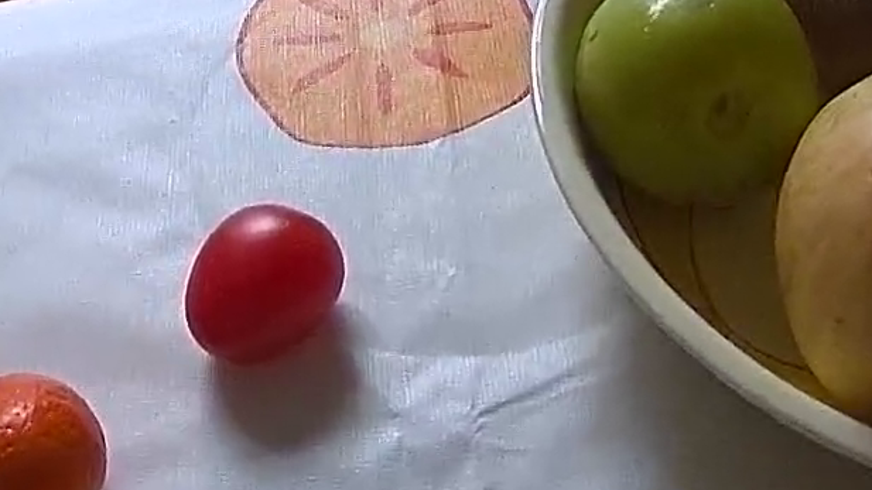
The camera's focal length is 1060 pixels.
Q: Which side of the white printed cloth @ (414, 422) is the red tomato @ (266, 281) on in the image, left or right? Answer in JSON.
A: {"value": "left"}
Q: For the cream bowl @ (640, 267), the stationary target, which direction must the white printed cloth @ (414, 422) be moved horizontally in the image? Answer in JSON.
A: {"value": "right"}
Q: Based on the photo, is the red tomato @ (266, 281) too wide to grip with fingers that open to 0.02 meters? Answer in JSON.
A: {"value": true}
Q: If the cream bowl @ (640, 267) is your reference, is the white printed cloth @ (414, 422) up or down in this image? Answer in JSON.
A: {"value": "down"}
Q: To get the red tomato @ (266, 281) to the white printed cloth @ (414, 422), which way does it have to go in the frame: down or up? Answer in JSON.
A: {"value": "down"}
